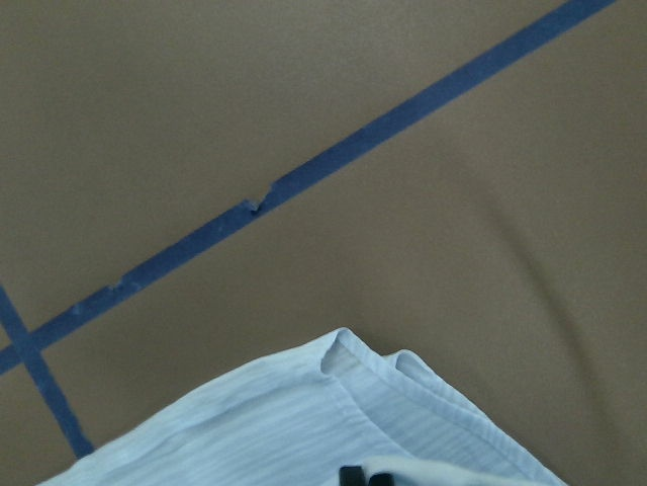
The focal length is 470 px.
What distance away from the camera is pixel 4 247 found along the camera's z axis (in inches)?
8.32

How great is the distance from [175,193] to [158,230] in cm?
1.8

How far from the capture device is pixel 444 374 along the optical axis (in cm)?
19.2

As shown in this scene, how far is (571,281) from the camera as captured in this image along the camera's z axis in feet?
0.613

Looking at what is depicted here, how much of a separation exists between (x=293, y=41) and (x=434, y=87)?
61 millimetres

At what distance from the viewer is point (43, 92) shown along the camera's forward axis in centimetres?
20.8

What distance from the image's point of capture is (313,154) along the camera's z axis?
0.195 meters

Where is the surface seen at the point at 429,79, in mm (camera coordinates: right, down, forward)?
(42, -65, 189)

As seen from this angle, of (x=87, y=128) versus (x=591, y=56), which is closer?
(x=591, y=56)

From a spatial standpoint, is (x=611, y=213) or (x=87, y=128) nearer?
(x=611, y=213)

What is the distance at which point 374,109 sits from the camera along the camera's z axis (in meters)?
0.191

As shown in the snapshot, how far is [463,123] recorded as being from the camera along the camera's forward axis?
18.7 centimetres

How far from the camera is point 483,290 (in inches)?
7.48

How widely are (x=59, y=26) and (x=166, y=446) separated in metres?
0.190

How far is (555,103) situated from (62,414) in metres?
0.250

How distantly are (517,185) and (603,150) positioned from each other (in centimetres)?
3.6

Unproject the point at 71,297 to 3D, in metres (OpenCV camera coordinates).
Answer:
(-0.113, 0.025, 0.208)

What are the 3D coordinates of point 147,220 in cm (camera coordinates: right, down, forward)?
(-7.7, -0.9, 20.4)

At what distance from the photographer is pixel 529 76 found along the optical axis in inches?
7.33

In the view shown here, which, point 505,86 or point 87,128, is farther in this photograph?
point 87,128

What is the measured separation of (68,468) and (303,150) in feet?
0.581
